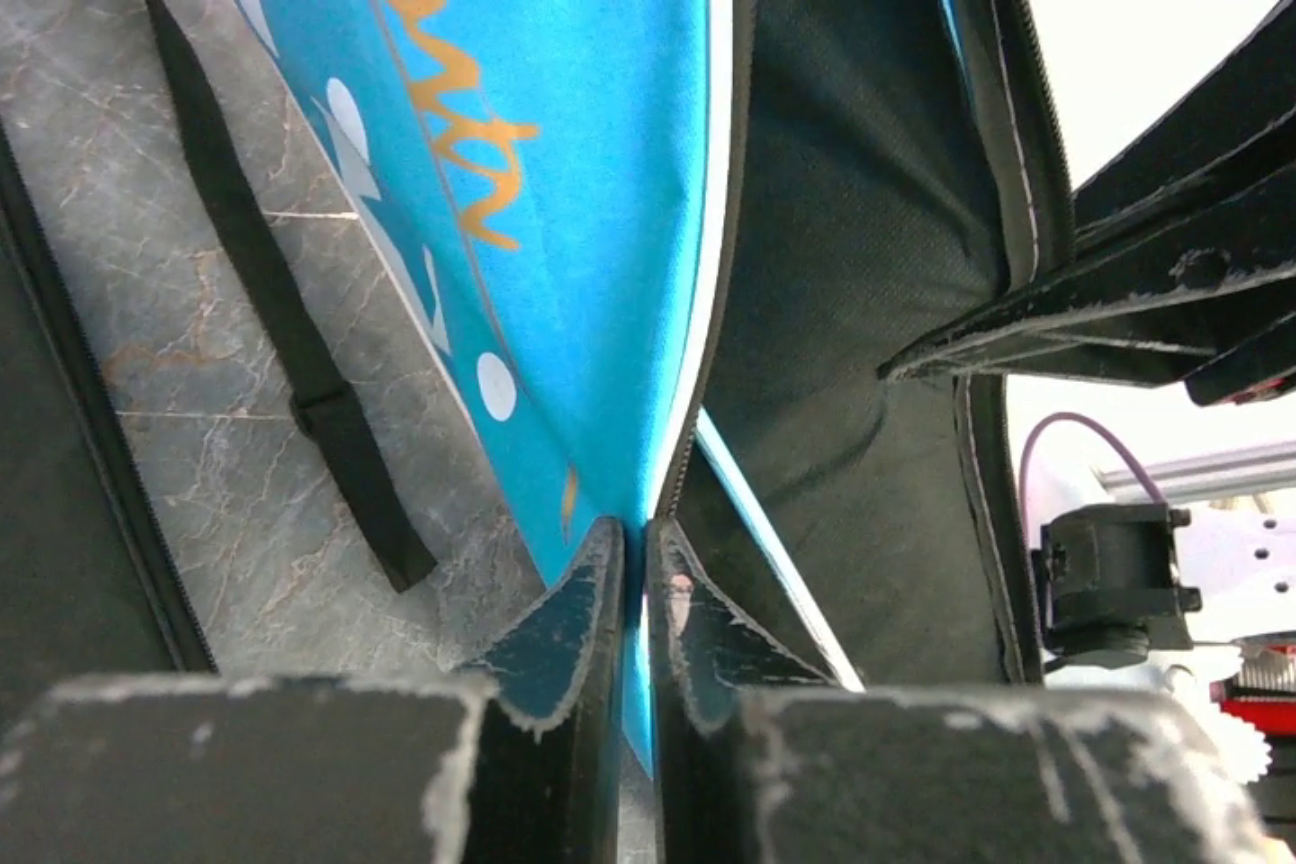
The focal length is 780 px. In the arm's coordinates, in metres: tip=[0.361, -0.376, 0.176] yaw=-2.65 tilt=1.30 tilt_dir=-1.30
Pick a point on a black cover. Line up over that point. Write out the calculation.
Black cover: pixel (26, 593)
Going straight down, the gripper lands at: (340, 613)
Offset right in the picture ≈ -0.089 m
Offset up in the picture ≈ -0.002 m
Picture right, in the arm's axes = (cos(yaw), sin(yaw)) = (cos(-2.65), sin(-2.65)) = (-0.882, -0.472)
Picture up, in the arm's axes = (-sin(yaw), cos(yaw)) = (0.472, -0.882)
Move = offset right × picture right + offset up × picture up = -0.089 × (-0.882, -0.472) + (-0.002) × (0.472, -0.882) = (0.078, 0.044) m
New position = tip + move = (0.361, -0.376) + (0.078, 0.044) = (0.439, -0.332) m
Distance to move = √(0.078² + 0.044²) = 0.090 m
Lined up already (within 0.02 m)? 0.090 ≥ 0.02, so no
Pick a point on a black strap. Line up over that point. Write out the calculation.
Black strap: pixel (328, 409)
Going straight down, the gripper lands at: (340, 613)
Offset right in the picture ≈ -0.014 m
Offset up in the picture ≈ 0.071 m
Picture right, in the arm's axes = (cos(yaw), sin(yaw)) = (cos(-2.65), sin(-2.65)) = (-0.882, -0.472)
Picture up, in the arm's axes = (-sin(yaw), cos(yaw)) = (0.472, -0.882)
Move = offset right × picture right + offset up × picture up = -0.014 × (-0.882, -0.472) + 0.071 × (0.472, -0.882) = (0.046, -0.056) m
New position = tip + move = (0.361, -0.376) + (0.046, -0.056) = (0.407, -0.432) m
Distance to move = √(0.046² + (-0.056)²) = 0.072 m
Lined up already (within 0.02 m)? 0.072 ≥ 0.02, so no
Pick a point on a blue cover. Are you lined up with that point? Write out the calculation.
Blue cover: pixel (519, 121)
Going straight down, the gripper lands at: (340, 613)
Offset right in the picture ≈ -0.040 m (measured in the arm's xy plane; from this camera angle, the point appears right of the landing spot)
Offset up in the picture ≈ 0.062 m
Picture right, in the arm's axes = (cos(yaw), sin(yaw)) = (cos(-2.65), sin(-2.65)) = (-0.882, -0.472)
Picture up, in the arm's axes = (-sin(yaw), cos(yaw)) = (0.472, -0.882)
Move = offset right × picture right + offset up × picture up = -0.040 × (-0.882, -0.472) + 0.062 × (0.472, -0.882) = (0.065, -0.036) m
New position = tip + move = (0.361, -0.376) + (0.065, -0.036) = (0.426, -0.412) m
Distance to move = √(0.065² + (-0.036)²) = 0.074 m
Lined up (within 0.02 m)? 0.074 ≥ 0.02, so no
